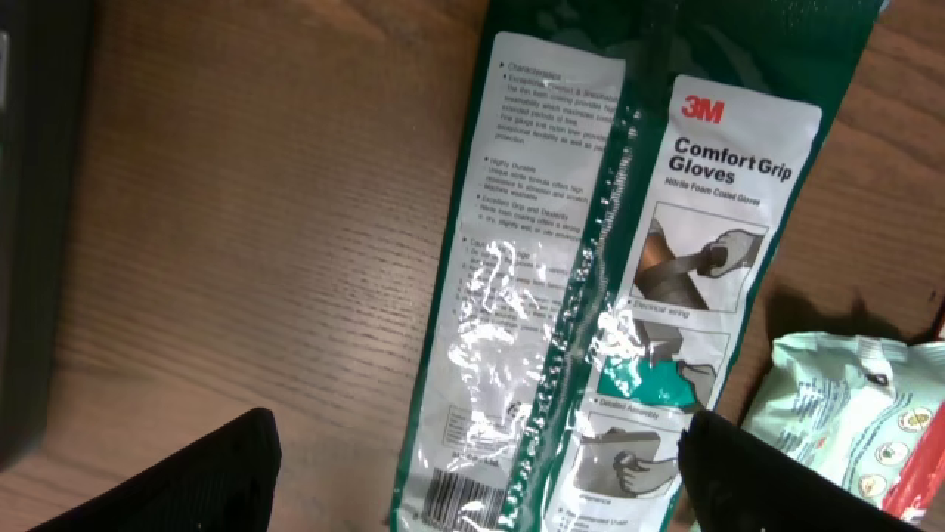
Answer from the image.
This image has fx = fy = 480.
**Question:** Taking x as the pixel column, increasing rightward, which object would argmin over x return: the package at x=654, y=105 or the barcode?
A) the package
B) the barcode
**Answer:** B

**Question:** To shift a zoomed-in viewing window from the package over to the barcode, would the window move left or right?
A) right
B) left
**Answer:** B

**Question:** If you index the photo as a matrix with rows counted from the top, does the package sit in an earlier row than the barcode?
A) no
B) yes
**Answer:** B

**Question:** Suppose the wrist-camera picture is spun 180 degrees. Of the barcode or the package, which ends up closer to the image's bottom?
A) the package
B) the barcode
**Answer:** A

